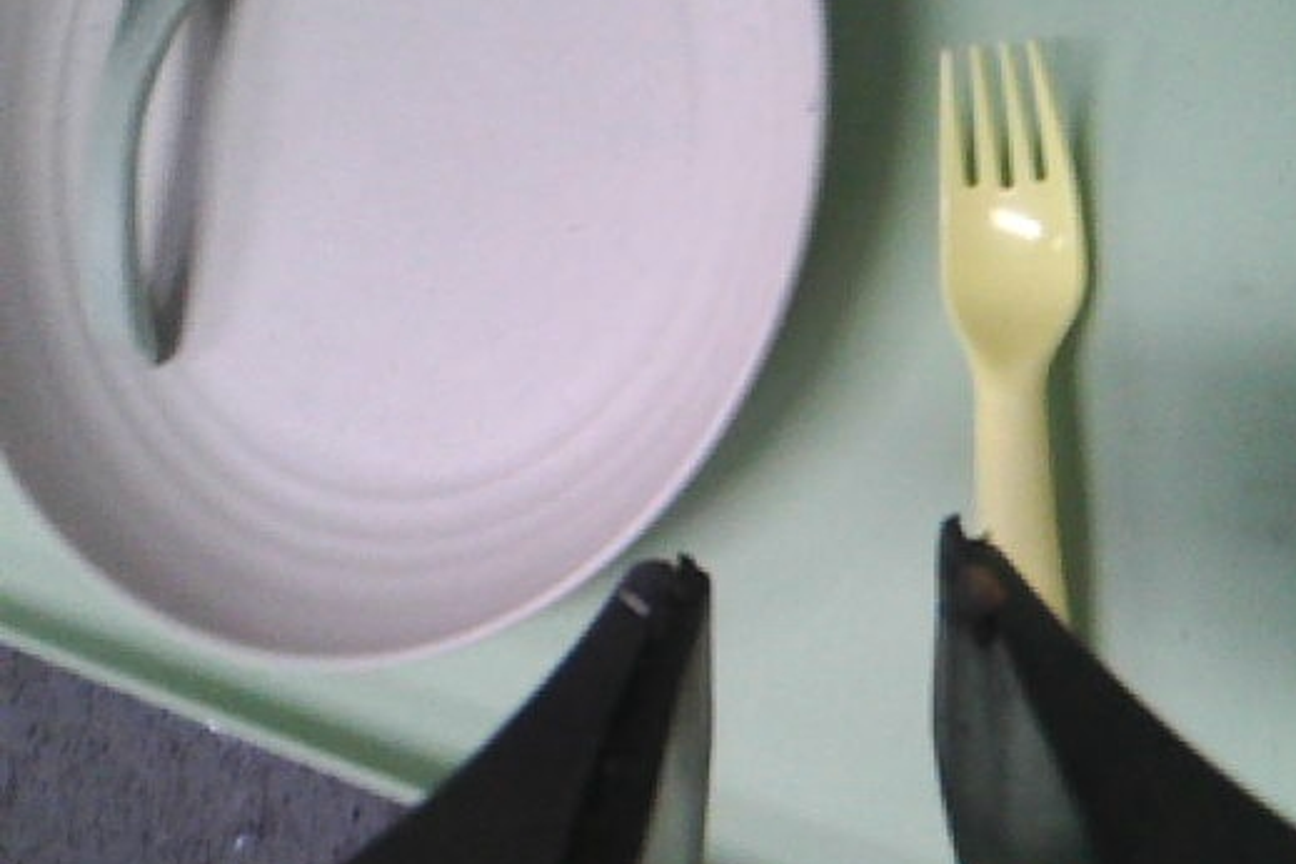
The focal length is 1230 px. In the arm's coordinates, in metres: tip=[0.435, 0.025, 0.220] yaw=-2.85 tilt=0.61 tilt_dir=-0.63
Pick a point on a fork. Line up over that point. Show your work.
Fork: pixel (1012, 233)
Where the gripper would land: (1053, 555)
Offset right in the picture ≈ -0.003 m
Offset up in the picture ≈ 0.056 m
Picture right, in the arm's axes = (cos(yaw), sin(yaw)) = (cos(-2.85), sin(-2.85)) = (-0.958, -0.287)
Picture up, in the arm's axes = (-sin(yaw), cos(yaw)) = (0.287, -0.958)
Move = offset right × picture right + offset up × picture up = -0.003 × (-0.958, -0.287) + 0.056 × (0.287, -0.958) = (0.019, -0.053) m
New position = tip + move = (0.435, 0.025) + (0.019, -0.053) = (0.454, -0.028) m
Distance to move = √(0.019² + (-0.053)²) = 0.056 m
Lined up to begin with (within 0.02 m)? 0.056 ≥ 0.02, so no
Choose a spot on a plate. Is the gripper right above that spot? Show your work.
Plate: pixel (485, 116)
Where the gripper would land: (1053, 555)
Offset right in the picture ≈ -0.114 m
Offset up in the picture ≈ 0.091 m
Picture right, in the arm's axes = (cos(yaw), sin(yaw)) = (cos(-2.85), sin(-2.85)) = (-0.958, -0.287)
Picture up, in the arm's axes = (-sin(yaw), cos(yaw)) = (0.287, -0.958)
Move = offset right × picture right + offset up × picture up = -0.114 × (-0.958, -0.287) + 0.091 × (0.287, -0.958) = (0.135, -0.054) m
New position = tip + move = (0.435, 0.025) + (0.135, -0.054) = (0.570, -0.029) m
Distance to move = √(0.135² + (-0.054)²) = 0.145 m
Lined up (within 0.02 m)? 0.145 ≥ 0.02, so no
